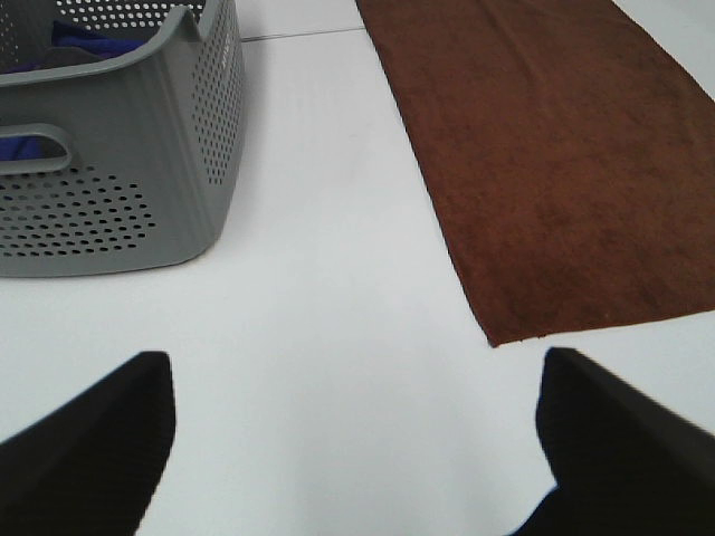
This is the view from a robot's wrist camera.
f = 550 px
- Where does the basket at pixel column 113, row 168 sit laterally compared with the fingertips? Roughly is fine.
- Best guess: 6 inches to the left.
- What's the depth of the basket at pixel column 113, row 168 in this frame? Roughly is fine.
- It's about 14 inches away.
